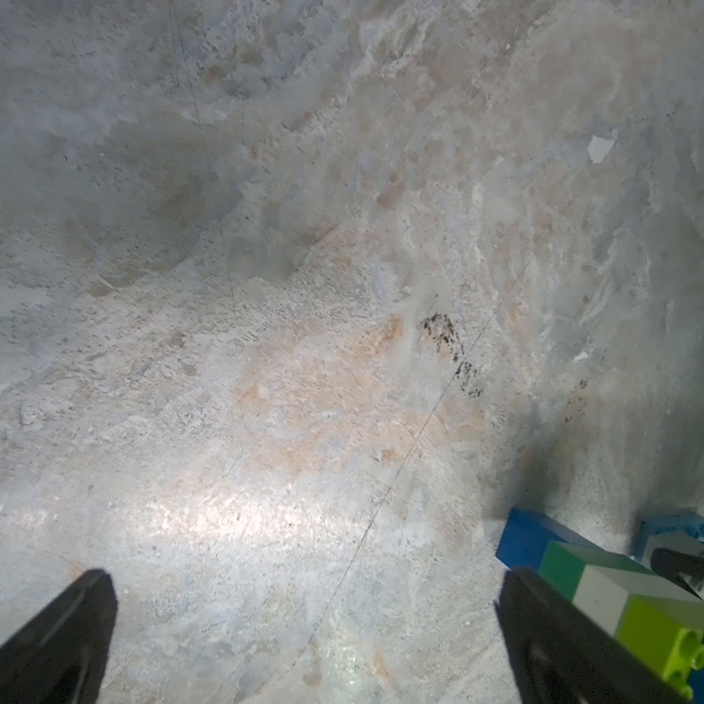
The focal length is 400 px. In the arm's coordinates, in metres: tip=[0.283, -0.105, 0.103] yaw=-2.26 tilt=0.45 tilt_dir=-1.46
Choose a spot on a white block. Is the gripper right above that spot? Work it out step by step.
White block: pixel (605, 588)
Where the gripper would land: (241, 443)
Offset right in the image ≈ 0.153 m
Offset up in the image ≈ -0.059 m
Image right, in the arm's axes = (cos(yaw), sin(yaw)) = (cos(-2.26), sin(-2.26)) = (-0.636, -0.772)
Image up, in the arm's axes = (-sin(yaw), cos(yaw)) = (0.772, -0.636)
Move = offset right · image right + offset up · image up = 0.153 · (-0.636, -0.772) + (-0.059) · (0.772, -0.636) = (-0.143, -0.081) m
New position = tip + move = (0.283, -0.105) + (-0.143, -0.081) = (0.140, -0.186) m
Length of the move = √((-0.143)² + (-0.081)²) = 0.164 m
Lined up (within 0.02 m)? 0.164 ≥ 0.02, so no
